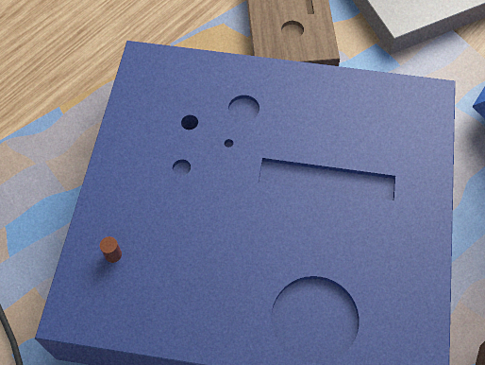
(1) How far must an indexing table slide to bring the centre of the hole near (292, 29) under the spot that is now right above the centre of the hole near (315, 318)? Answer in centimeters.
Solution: 21.2
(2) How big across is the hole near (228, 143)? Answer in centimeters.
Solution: 0.6
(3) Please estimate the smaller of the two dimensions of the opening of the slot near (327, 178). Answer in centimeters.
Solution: 1.6
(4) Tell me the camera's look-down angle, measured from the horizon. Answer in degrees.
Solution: 63
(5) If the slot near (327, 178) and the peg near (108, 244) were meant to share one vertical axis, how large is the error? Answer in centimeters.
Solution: 12.5
